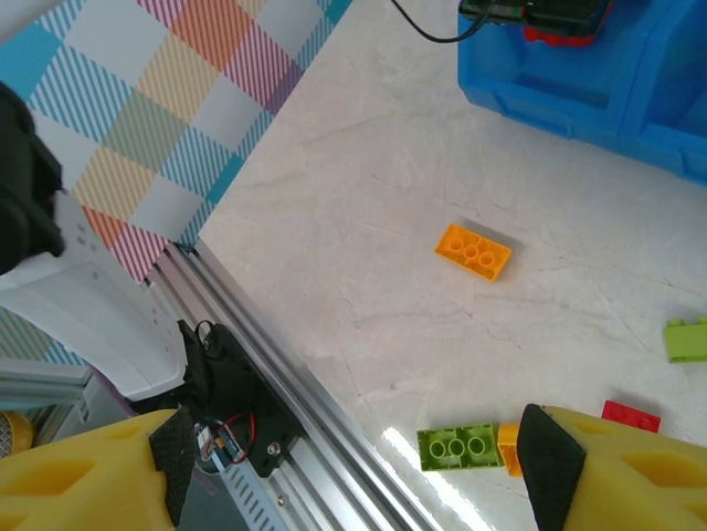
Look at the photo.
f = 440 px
In camera coordinates, point (675, 387) has a depth of 29.0 cm.
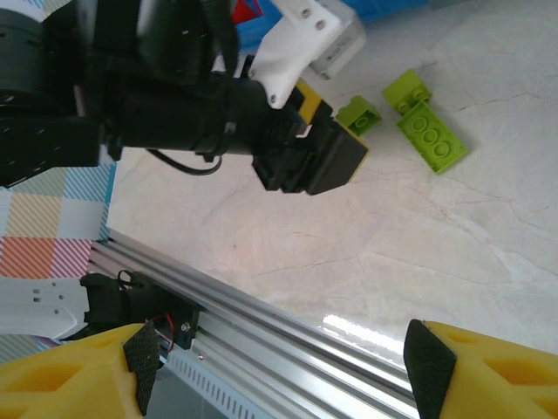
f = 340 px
In camera coordinates, point (528, 154) has a depth of 26.2 cm.
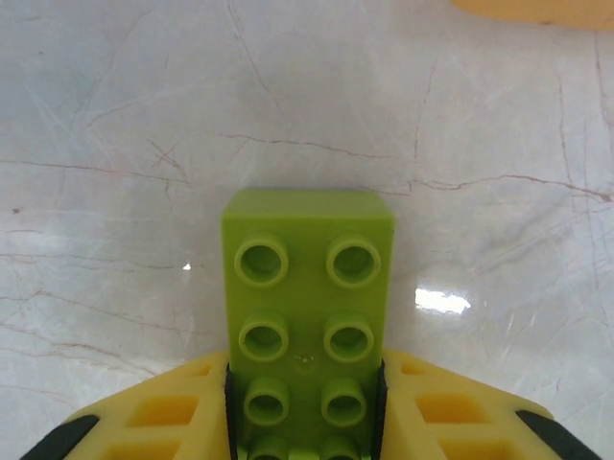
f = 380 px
In camera coordinates, point (509, 365) has a depth of 10.2 cm.
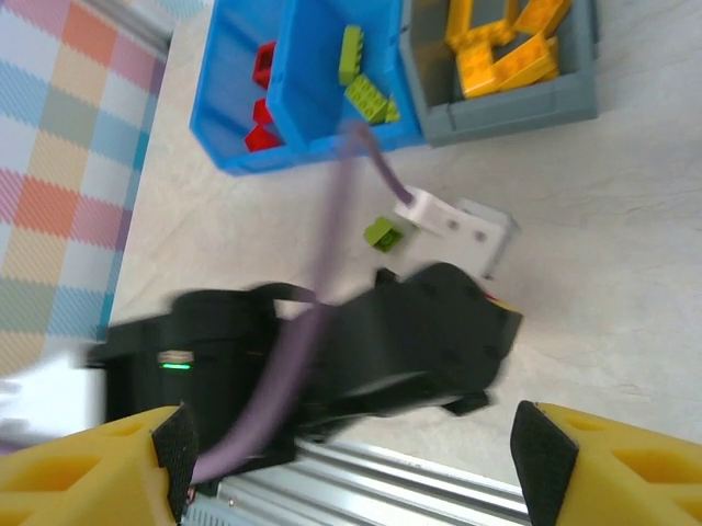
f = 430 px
In camera coordinates, point (619, 311) has a depth of 35.3 cm.
